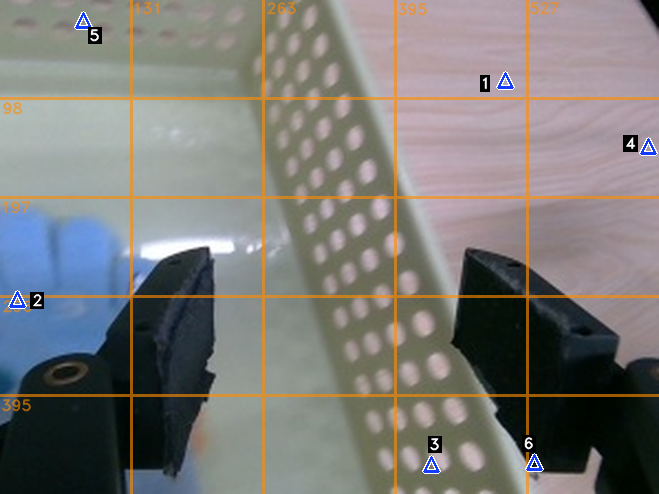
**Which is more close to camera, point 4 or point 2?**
point 2

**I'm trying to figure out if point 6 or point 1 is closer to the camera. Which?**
point 6

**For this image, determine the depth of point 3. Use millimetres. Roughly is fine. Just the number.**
175

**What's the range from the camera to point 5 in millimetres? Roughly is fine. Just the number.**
198

